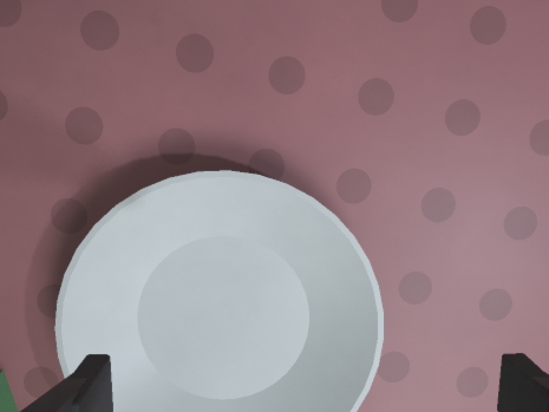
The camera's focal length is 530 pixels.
Q: How far is the plate at <223, 324> from where the picture was taken? Roughly is fine.
A: The depth is 28 cm.
Q: How far is the point at <38, 262> from where the picture was taken? Roughly is fine.
A: The depth is 28 cm.
Q: How far is the point at <274, 144> from where the picture was taken? Roughly is fine.
A: The depth is 28 cm.
Q: How far is the point at <541, 56> from where the picture was taken? Roughly is fine.
A: The depth is 28 cm.
Q: How far is the point at <469, 250> from where the picture was taken? Roughly is fine.
A: The depth is 29 cm.
Q: How far is the point at <491, 1> from where the picture was taken? Roughly is fine.
A: The depth is 27 cm.
